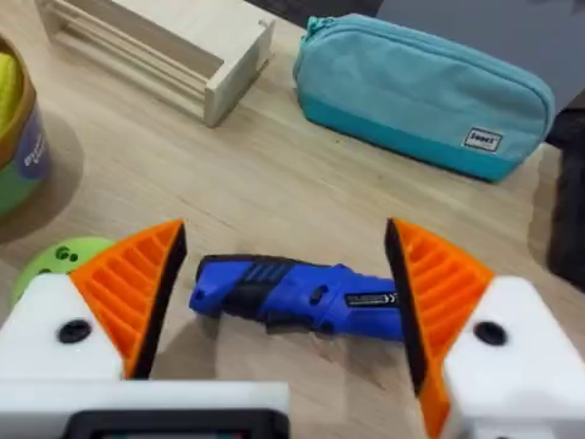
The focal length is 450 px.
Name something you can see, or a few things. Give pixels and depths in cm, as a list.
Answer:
- blue screwdriver (293, 294): 31.5 cm

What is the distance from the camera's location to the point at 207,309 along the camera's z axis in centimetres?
31.4

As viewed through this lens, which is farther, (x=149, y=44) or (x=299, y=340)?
(x=149, y=44)

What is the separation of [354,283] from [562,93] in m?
1.366

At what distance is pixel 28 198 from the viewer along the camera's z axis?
33.0 cm

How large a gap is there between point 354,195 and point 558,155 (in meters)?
0.236

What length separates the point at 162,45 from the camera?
394 millimetres

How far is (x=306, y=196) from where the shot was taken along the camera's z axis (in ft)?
1.303

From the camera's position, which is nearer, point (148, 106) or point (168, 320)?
point (168, 320)

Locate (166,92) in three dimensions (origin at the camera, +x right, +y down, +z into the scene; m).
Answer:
(-0.118, -0.119, 0.410)

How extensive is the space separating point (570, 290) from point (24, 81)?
0.463m

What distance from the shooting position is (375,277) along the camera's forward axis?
339mm

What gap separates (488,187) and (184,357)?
321 millimetres

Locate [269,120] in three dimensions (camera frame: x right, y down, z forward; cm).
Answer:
(-2.2, -9.6, 42.6)

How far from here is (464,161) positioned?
426 millimetres

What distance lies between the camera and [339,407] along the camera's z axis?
0.325 meters

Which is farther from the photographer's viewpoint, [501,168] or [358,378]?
[501,168]

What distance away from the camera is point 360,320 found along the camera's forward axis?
12.40 inches
